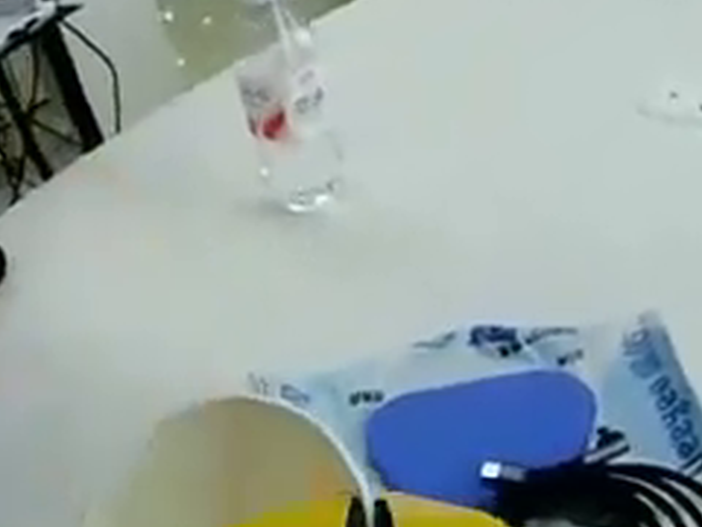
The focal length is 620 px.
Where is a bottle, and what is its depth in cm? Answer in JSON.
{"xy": [282, 89], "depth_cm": 39.3}
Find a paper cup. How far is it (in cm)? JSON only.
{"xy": [223, 464], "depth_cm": 14.5}
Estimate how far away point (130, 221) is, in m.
0.486
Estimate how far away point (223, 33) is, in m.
3.252
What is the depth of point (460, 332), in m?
0.331
